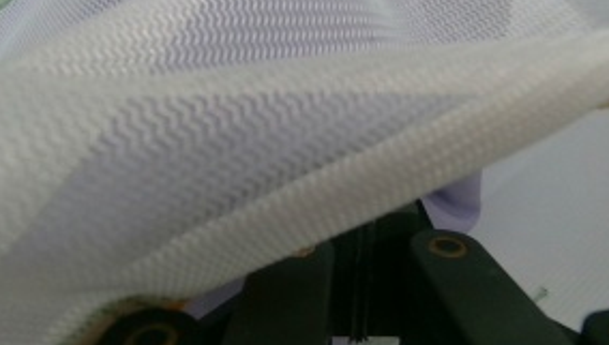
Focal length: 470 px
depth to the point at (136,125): 59 millimetres
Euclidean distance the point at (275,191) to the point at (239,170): 6 millimetres
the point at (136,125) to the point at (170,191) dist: 10 millimetres
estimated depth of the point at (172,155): 60 millimetres
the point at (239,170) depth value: 62 millimetres
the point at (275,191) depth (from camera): 64 millimetres
